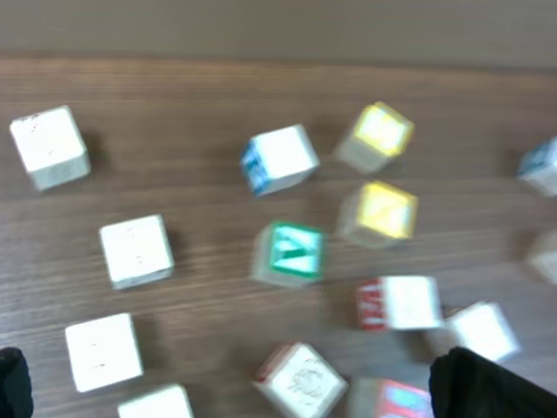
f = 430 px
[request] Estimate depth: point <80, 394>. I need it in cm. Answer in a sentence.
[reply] In this image, the depth of point <80, 394> is roughly 20.9 cm.
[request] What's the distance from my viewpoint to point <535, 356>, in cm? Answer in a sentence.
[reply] The z-distance from the camera to point <535, 356> is 30.0 cm.
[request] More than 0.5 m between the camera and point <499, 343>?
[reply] No.
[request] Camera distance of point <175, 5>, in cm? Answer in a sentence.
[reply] Point <175, 5> appears at a camera distance of 25.3 cm.
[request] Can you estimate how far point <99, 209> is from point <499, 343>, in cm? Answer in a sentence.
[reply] The segment joining point <499, 343> and point <99, 209> has a length of 24.9 cm.
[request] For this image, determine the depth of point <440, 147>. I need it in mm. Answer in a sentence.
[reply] Measured from the camera, point <440, 147> is 337 mm away.
